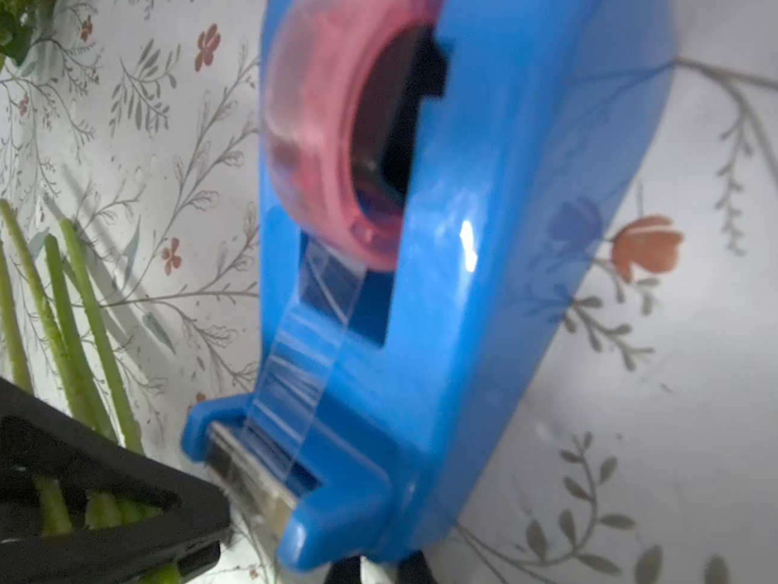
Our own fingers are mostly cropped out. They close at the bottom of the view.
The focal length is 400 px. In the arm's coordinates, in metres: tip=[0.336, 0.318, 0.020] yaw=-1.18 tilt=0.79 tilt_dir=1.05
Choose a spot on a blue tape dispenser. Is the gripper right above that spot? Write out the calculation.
Blue tape dispenser: pixel (463, 113)
Going straight down, the gripper lands at: (397, 561)
Offset right in the image ≈ 0.036 m
Offset up in the image ≈ 0.072 m
Image right, in the arm's axes = (cos(yaw), sin(yaw)) = (cos(-1.18), sin(-1.18)) = (0.381, -0.925)
Image up, in the arm's axes = (-sin(yaw), cos(yaw)) = (0.925, 0.381)
Move = offset right × image right + offset up × image up = 0.036 × (0.381, -0.925) + 0.072 × (0.925, 0.381) = (0.080, -0.006) m
Target = tip + move = (0.336, 0.318) + (0.080, -0.006) = (0.416, 0.312) m
Distance to move = √(0.080² + (-0.006)²) = 0.080 m
Lined up (within 0.02 m)? 0.080 ≥ 0.02, so no
